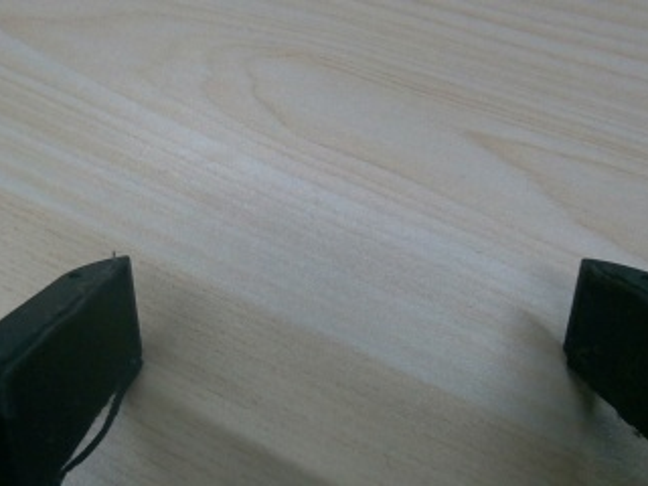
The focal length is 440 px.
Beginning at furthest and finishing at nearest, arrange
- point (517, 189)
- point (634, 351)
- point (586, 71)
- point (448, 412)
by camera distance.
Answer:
point (586, 71) > point (517, 189) > point (448, 412) > point (634, 351)

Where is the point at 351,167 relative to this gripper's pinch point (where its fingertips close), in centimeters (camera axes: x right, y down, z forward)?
(0.2, -2.7, 0.7)

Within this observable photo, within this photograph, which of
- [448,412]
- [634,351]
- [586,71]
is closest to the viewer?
[634,351]

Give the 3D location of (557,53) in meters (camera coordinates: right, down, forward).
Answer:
(0.074, -0.060, 0.142)

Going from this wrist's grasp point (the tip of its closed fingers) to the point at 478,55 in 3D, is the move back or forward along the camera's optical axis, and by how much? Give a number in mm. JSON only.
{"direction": "forward", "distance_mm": 28}

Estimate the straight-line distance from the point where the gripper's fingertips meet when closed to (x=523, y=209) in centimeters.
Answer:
4.9

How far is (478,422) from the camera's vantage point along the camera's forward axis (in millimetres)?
92

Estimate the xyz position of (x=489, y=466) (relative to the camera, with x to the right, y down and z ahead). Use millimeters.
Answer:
(33, 45, 88)

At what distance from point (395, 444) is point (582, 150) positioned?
0.094 metres

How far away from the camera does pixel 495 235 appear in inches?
4.39

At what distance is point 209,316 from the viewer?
0.329 feet

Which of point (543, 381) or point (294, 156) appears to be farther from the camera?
point (294, 156)

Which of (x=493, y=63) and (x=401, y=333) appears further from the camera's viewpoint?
(x=493, y=63)

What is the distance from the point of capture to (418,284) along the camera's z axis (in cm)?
10.5

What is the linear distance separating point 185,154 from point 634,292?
106mm

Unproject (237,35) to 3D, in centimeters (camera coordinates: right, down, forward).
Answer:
(-2.8, -6.8, 14.3)

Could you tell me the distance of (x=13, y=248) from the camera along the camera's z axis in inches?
4.21

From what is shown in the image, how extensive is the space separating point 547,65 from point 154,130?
122 mm

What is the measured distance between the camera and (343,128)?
12.6 centimetres

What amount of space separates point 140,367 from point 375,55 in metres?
0.113

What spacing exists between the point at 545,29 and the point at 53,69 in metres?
0.159

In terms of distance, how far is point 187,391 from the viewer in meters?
0.093

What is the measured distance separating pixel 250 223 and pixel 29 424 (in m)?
0.066

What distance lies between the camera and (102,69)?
0.135 m

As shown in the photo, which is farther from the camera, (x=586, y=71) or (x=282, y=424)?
(x=586, y=71)

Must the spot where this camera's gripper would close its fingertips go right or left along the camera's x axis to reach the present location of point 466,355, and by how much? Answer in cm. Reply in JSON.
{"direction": "right", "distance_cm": 2.6}

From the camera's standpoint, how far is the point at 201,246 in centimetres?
10.8
